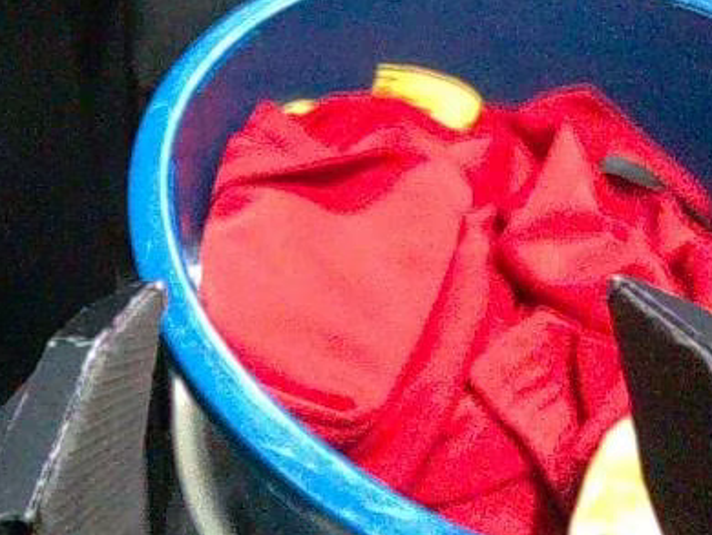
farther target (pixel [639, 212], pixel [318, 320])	Pixel [639, 212].
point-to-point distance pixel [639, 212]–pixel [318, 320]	6.8 inches.
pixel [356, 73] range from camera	14.3 inches.
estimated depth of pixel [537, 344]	10.5 inches.
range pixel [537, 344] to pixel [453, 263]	1.6 inches.
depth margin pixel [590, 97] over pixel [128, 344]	11.9 inches.
